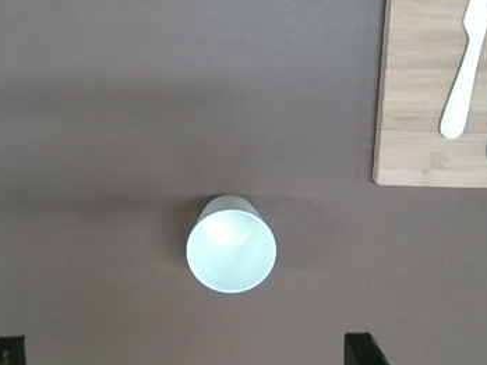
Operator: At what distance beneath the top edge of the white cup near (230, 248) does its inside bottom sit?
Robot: About 65 millimetres.
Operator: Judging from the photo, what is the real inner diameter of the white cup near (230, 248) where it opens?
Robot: About 69 millimetres.
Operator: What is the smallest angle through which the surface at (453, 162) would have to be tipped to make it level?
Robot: About 1°.
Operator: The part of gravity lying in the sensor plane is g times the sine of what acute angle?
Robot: About 15°.
